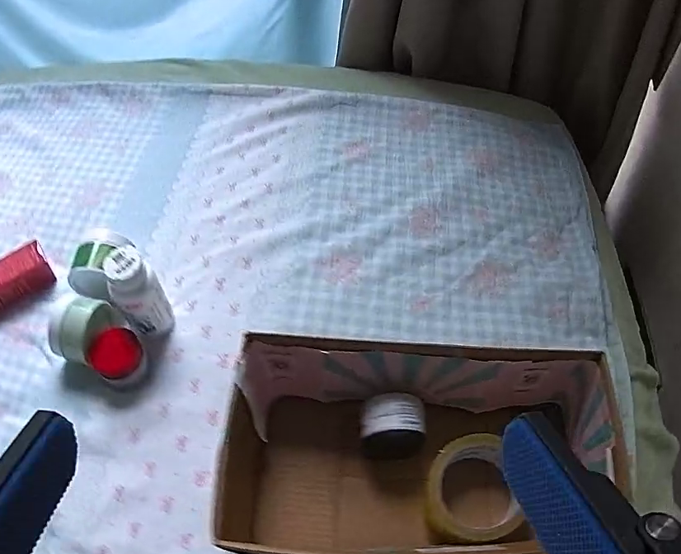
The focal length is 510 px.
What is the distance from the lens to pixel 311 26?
1.000 metres

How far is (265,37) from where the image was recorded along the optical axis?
1021mm

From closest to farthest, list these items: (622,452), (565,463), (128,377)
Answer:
(565,463) < (622,452) < (128,377)

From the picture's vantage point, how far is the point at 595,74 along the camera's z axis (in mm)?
765

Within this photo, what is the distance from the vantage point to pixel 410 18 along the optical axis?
30.52 inches

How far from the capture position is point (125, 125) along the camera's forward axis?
0.706 metres

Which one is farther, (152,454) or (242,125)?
(242,125)

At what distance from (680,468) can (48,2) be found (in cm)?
154.3

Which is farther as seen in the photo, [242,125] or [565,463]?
[242,125]

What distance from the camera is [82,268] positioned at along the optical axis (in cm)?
47.9

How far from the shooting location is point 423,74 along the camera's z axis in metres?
0.859

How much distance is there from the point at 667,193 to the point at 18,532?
90.6 cm

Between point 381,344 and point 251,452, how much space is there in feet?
0.459

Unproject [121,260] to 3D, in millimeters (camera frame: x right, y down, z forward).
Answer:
(-202, -15, 439)

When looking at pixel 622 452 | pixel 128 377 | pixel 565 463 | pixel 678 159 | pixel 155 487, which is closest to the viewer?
pixel 565 463

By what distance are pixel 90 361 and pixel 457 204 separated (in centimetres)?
47.2

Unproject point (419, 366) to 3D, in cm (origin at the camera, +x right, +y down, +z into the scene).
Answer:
(6.7, 7.5, 41.7)

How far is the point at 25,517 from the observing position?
0.075 meters

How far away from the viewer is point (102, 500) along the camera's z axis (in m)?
0.395

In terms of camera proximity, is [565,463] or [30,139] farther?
[30,139]

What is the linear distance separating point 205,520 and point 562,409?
353 mm

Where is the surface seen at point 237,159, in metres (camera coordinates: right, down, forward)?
(-0.138, -0.160, 0.669)

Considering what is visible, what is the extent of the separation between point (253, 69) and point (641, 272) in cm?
76.6
